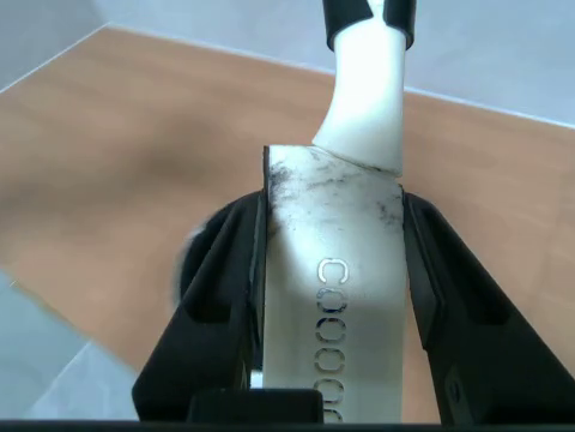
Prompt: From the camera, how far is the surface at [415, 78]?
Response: 26.5 inches

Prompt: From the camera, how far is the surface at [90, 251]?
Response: 23.7 inches

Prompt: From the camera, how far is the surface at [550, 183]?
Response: 21.0 inches

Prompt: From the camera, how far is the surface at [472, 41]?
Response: 22.4 inches

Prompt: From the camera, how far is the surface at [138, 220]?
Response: 24.8 inches

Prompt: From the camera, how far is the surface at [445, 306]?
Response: 3.4 inches

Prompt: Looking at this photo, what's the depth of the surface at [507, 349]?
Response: 2.9 inches

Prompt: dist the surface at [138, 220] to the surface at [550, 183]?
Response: 24.5 inches

